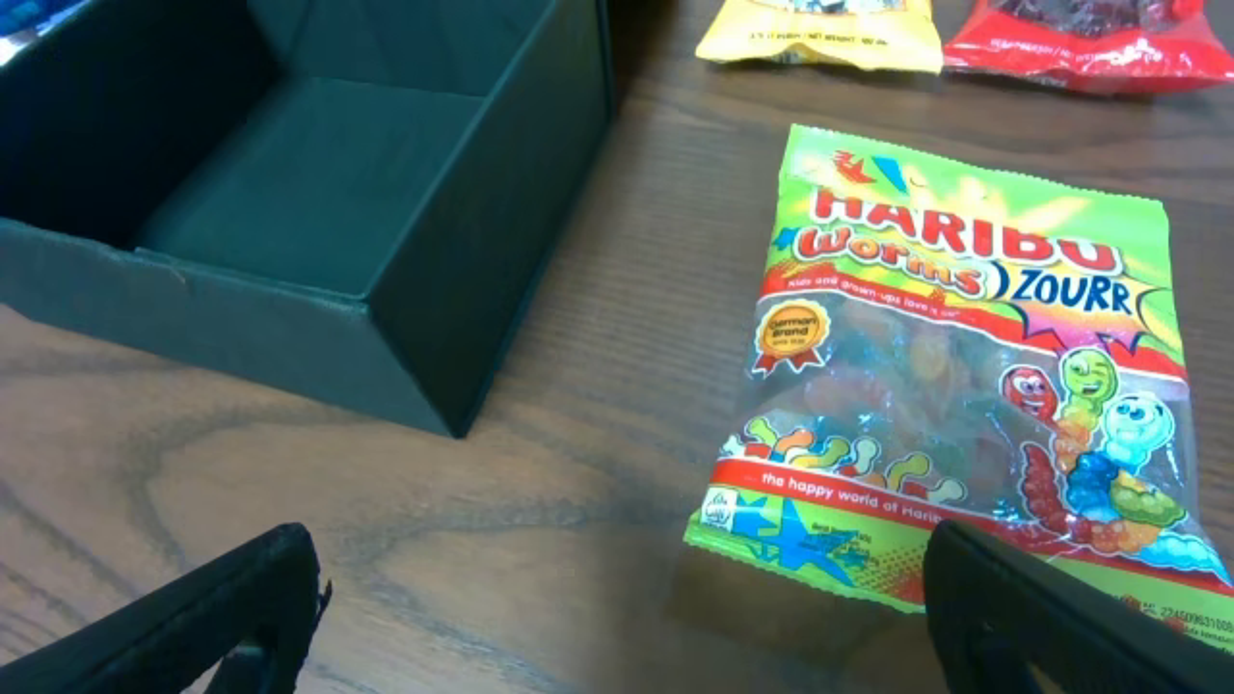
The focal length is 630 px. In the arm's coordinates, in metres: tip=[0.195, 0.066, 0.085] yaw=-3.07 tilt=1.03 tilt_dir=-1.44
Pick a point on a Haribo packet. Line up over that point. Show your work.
Haribo packet: at (970, 394)
Spot straight below the gripper: (645, 664)
Error right in the image ≈ 0.105 m
Error up in the image ≈ 0.074 m
Image right, in the arm's axes = (cos(yaw), sin(yaw)) = (cos(-3.07), sin(-3.07)) = (-0.997, -0.072)
Image up, in the arm's axes = (-sin(yaw), cos(yaw)) = (0.072, -0.997)
Move = error right × image right + error up × image up = 0.105 × (-0.997, -0.072) + 0.074 × (0.072, -0.997) = (-0.099, -0.081) m
Target = tip + move = (0.195, 0.066) + (-0.099, -0.081) = (0.096, -0.015) m
Length of the move = √((-0.099)² + (-0.081)²) = 0.128 m
Lined up already (within 0.02 m)? 0.128 ≥ 0.02, so no
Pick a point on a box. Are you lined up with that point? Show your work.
Box: at (294, 164)
Spot straight below the gripper: (645, 664)
Error right in the image ≈ -0.169 m
Error up in the image ≈ 0.221 m
Image right, in the arm's axes = (cos(yaw), sin(yaw)) = (cos(-3.07), sin(-3.07)) = (-0.997, -0.072)
Image up, in the arm's axes = (-sin(yaw), cos(yaw)) = (0.072, -0.997)
Move = error right × image right + error up × image up = -0.169 × (-0.997, -0.072) + 0.221 × (0.072, -0.997) = (0.184, -0.208) m
Target = tip + move = (0.195, 0.066) + (0.184, -0.208) = (0.379, -0.142) m
Length of the move = √(0.184² + (-0.208)²) = 0.278 m
Lined up (within 0.02 m)? 0.278 ≥ 0.02, so no
